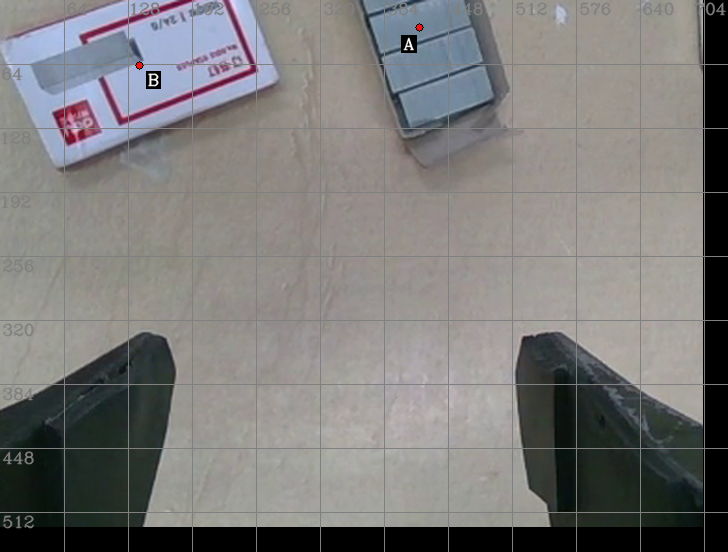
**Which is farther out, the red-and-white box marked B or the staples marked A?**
the staples

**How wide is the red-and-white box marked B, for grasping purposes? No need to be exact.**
36 mm

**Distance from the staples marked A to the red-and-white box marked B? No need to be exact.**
90 mm

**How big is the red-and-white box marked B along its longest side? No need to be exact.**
68 mm

